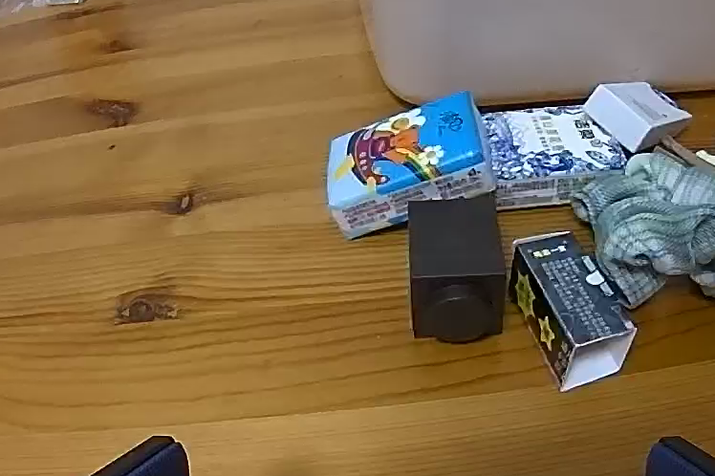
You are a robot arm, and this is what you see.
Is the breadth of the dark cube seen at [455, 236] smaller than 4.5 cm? yes
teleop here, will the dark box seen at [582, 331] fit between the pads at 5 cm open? yes
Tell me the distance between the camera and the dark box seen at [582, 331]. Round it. 23 cm
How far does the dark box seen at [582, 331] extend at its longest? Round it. 6 cm
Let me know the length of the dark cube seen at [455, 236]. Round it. 5 cm
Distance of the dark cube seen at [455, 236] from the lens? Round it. 25 cm
